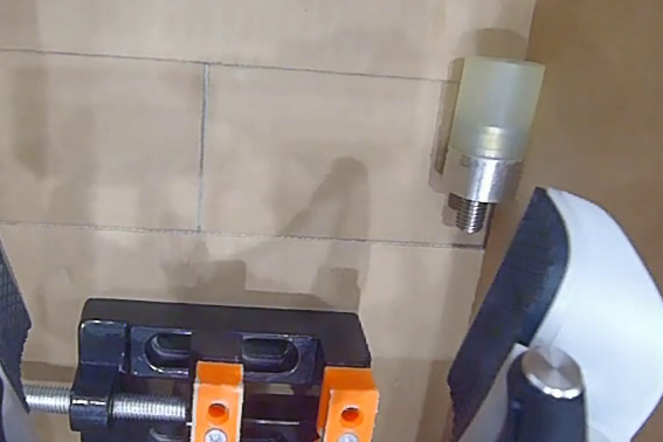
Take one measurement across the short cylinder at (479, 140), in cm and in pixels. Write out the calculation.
Real size ≈ 6.1 cm
Edges: (459, 227), (499, 56)
Apparent size = √((499 − 459)² + (227 − 56)²) = 176 px
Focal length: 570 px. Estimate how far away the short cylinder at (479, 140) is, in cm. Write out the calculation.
Distance from the camera = focal length × real size ÷ apparent size = 570 × 6.1 ÷ 176 = 19.8 cm
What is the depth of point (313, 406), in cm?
21.0
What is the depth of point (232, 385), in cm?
17.8
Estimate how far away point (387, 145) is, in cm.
20.8
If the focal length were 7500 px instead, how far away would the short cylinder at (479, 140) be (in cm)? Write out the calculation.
Distance from the camera = focal length × real size ÷ apparent size = 7500 × 6.1 ÷ 176 = 259.9 cm
